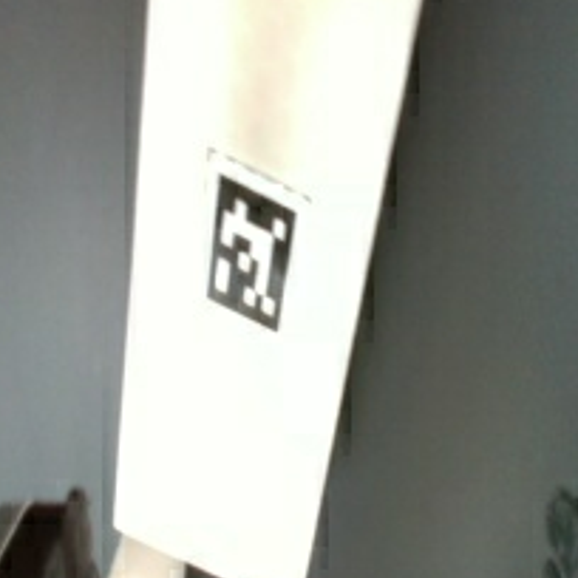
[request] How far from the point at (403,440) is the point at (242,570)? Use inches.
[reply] 2.4 in
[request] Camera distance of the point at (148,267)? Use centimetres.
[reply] 11.7 cm
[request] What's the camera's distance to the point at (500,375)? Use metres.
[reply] 0.151 m
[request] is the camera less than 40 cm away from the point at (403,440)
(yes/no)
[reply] yes
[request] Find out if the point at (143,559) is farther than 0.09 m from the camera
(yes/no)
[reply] yes
